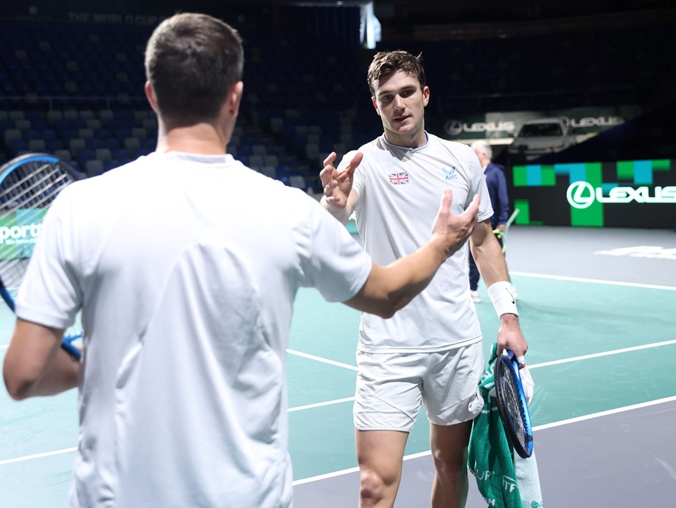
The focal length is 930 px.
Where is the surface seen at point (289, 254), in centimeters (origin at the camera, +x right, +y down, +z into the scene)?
(-10, 0, 187)

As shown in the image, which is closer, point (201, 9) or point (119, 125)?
point (119, 125)

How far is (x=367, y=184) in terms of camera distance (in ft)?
12.0

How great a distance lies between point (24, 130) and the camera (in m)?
19.8

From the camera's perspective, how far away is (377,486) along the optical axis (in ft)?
11.0

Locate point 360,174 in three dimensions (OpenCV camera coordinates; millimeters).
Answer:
(86, -310, 3654)

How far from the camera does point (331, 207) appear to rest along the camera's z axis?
3.30 m

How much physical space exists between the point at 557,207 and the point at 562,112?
264 inches

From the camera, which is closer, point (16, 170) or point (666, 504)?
point (16, 170)

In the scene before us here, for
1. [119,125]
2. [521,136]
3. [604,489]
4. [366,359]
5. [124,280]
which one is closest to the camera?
[124,280]

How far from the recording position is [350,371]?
23.5 ft

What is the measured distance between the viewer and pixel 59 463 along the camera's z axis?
5064 millimetres

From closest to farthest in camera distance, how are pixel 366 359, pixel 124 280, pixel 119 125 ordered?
pixel 124 280, pixel 366 359, pixel 119 125

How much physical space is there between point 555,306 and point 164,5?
21.5 m

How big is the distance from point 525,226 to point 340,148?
5100mm

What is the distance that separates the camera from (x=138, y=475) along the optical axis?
1.79 metres

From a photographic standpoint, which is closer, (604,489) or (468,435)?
(468,435)

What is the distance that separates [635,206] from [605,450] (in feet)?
49.8

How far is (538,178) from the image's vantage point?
21010 mm

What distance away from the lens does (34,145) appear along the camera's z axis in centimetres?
1910

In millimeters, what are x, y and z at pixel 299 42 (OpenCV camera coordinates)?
(-1154, -6357, 28129)

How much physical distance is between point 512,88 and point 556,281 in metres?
17.3

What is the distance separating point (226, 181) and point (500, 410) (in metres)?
1.88
